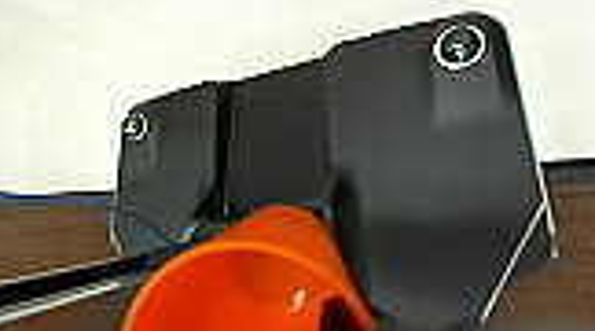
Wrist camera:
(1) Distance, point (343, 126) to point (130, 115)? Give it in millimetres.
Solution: ~416 mm
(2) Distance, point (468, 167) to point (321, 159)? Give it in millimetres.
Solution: ~190 mm
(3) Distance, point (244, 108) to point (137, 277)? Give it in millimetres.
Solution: ~377 mm
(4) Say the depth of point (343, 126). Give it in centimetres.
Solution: 44.7 cm.
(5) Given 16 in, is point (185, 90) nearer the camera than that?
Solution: no
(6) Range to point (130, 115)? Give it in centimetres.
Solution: The camera is 62.2 cm from point (130, 115).
